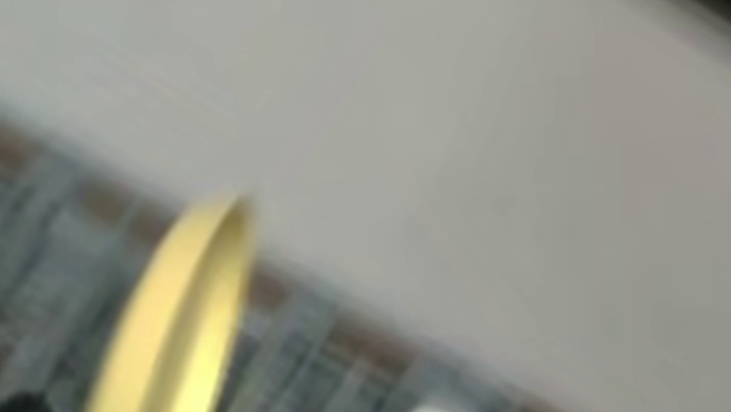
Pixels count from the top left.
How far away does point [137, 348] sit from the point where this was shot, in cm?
Close to 28.5 cm.
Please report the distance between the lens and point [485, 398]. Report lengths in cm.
53.2 cm or so.
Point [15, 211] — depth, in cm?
52.4 cm.
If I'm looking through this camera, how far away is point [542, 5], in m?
Around 0.613 m.
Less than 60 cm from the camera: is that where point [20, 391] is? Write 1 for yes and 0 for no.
1
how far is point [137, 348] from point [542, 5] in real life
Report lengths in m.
Just about 0.450 m.
